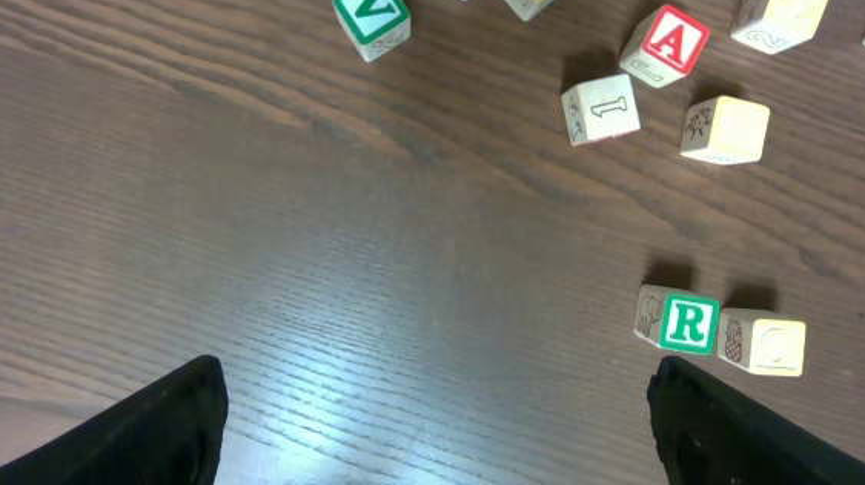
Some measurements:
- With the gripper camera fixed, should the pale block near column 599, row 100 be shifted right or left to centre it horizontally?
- left
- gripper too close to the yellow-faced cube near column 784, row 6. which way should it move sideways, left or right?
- left
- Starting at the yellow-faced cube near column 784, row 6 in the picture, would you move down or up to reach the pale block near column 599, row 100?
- down
